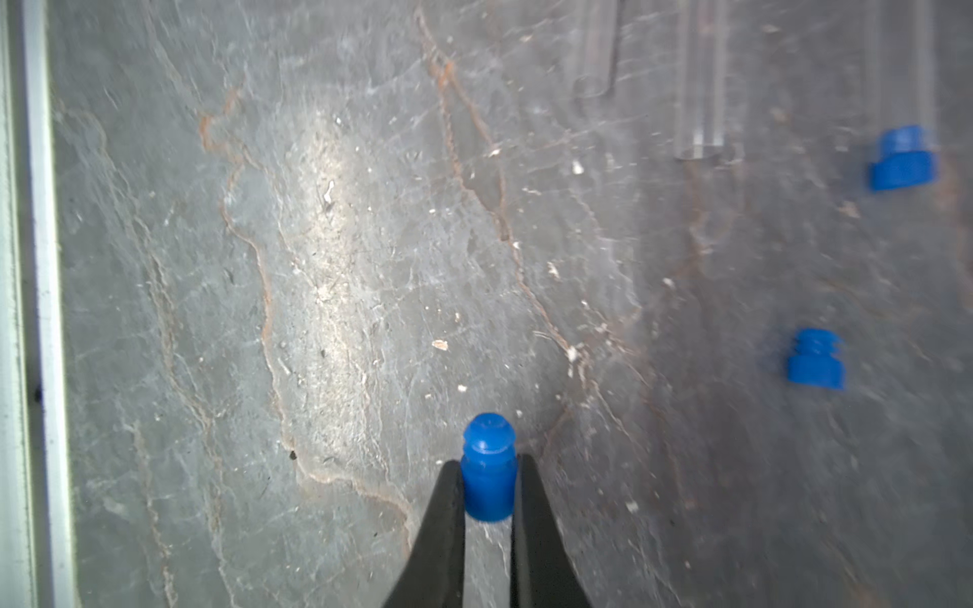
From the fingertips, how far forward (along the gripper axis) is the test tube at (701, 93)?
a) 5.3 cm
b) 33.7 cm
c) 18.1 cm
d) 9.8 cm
d) 9.8 cm
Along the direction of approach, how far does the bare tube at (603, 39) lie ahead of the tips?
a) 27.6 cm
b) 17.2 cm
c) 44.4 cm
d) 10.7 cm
d) 10.7 cm
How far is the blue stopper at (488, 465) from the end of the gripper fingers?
1.3 cm
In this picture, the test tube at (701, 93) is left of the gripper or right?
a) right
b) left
a) right
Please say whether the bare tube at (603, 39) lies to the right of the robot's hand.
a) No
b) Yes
b) Yes
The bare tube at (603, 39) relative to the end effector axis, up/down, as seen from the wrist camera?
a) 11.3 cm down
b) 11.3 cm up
b) 11.3 cm up
